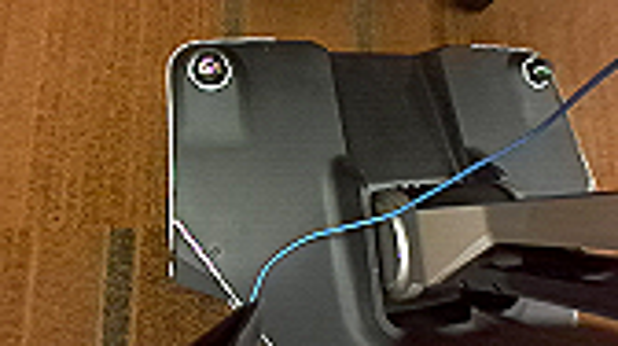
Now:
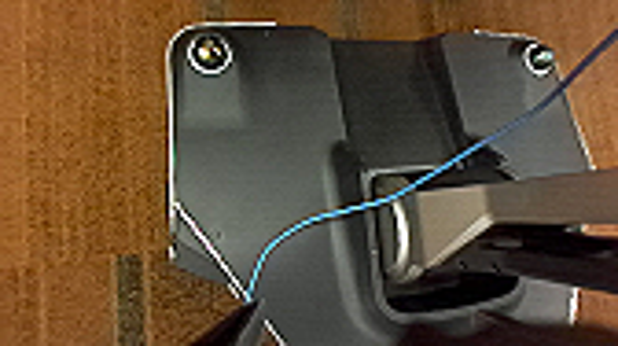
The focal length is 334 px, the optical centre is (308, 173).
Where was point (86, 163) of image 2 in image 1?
[94, 136]
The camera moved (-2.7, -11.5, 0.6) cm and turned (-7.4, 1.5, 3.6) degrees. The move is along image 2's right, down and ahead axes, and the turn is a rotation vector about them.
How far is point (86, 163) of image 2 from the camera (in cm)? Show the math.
Match in image 1: (94, 136)
Lens distortion: small
Without the rotation = (94, 136) rotated by (7.4, -1.5, -3.6) degrees = (73, 105)
Disparity in y = 105 - 163 = -58 px
Pixels from centre = 105 - 173 = -68 px
Depth = (focal length * move down - pixels from centre * move ahead) / disparity = (334 * (-11.5) - (-68) * 0.6) / (-58) = (-3841 - (-40.8)) / (-58) = -3800.2 / (-58) = 65.5 cm
